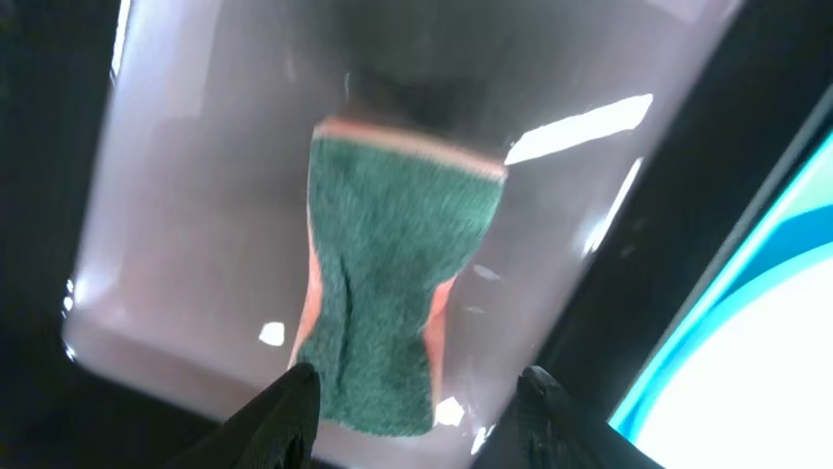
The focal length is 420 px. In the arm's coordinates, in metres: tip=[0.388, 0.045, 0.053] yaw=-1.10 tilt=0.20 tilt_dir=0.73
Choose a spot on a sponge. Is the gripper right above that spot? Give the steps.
Sponge: at (391, 288)
Going straight down, the gripper lands at: (420, 323)
Offset right in the picture ~ -0.008 m
Offset up in the picture ~ 0.012 m
Picture right, in the arm's axes = (cos(yaw), sin(yaw)) = (cos(-1.10), sin(-1.10)) = (0.454, -0.891)
Picture up, in the arm's axes = (-sin(yaw), cos(yaw)) = (0.891, 0.454)
Move = offset right * picture right + offset up * picture up = -0.008 * (0.454, -0.891) + 0.012 * (0.891, 0.454) = (0.007, 0.013) m
Goal = tip + move = (0.388, 0.045) + (0.007, 0.013) = (0.395, 0.058) m
Distance to move = sqrt(0.007**2 + 0.013**2) = 0.015 m
Lined up (within 0.02 m)? 0.015 < 0.02, so yes
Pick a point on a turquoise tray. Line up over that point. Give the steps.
Turquoise tray: at (754, 267)
Going straight down, the gripper lands at: (420, 323)
Offset right in the picture ~ 0.103 m
Offset up in the picture ~ 0.016 m
Picture right, in the arm's axes = (cos(yaw), sin(yaw)) = (cos(-1.10), sin(-1.10)) = (0.454, -0.891)
Picture up, in the arm's axes = (-sin(yaw), cos(yaw)) = (0.891, 0.454)
Move = offset right * picture right + offset up * picture up = 0.103 * (0.454, -0.891) + 0.016 * (0.891, 0.454) = (0.061, -0.085) m
Goal = tip + move = (0.388, 0.045) + (0.061, -0.085) = (0.449, -0.040) m
Distance to move = sqrt(0.061**2 + (-0.085)**2) = 0.105 m
Already lined up (within 0.02 m)? 0.105 >= 0.02, so no
